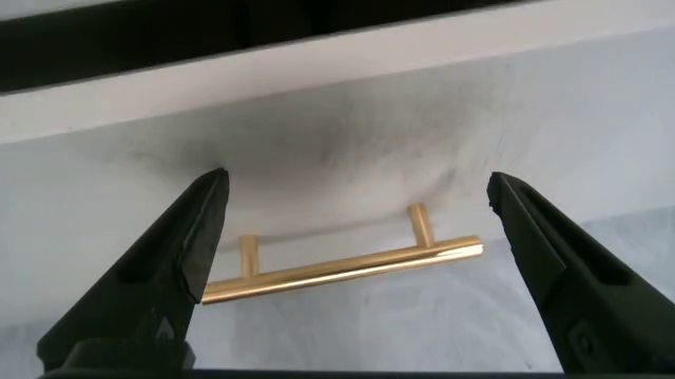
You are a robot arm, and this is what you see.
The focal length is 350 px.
Need depth of the surface at (513,344) from the camera. Give it in mm. Format: JSON

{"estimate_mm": 529}

Measure the surface at (527,328) to the surface at (522,302), straight line. Give it in mm. Format: JSON

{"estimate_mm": 43}

Depth estimate for the surface at (668,252), please. Give it in mm. Format: JSON

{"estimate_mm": 548}

Please determine how far apart the surface at (668,252) and the surface at (513,344) are. Give it in mm. Format: JSON

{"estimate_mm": 295}

I'd like the distance from the camera to the surface at (670,266). Give it in mm. Format: JSON

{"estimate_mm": 541}

Measure the straight-line distance from the surface at (670,266) to the surface at (443,337). Give it in mm. Format: JSON

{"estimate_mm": 378}

Determine whether the surface at (522,302) is positioned at a distance of less than 1300 mm from the camera. Format: JSON

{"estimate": true}

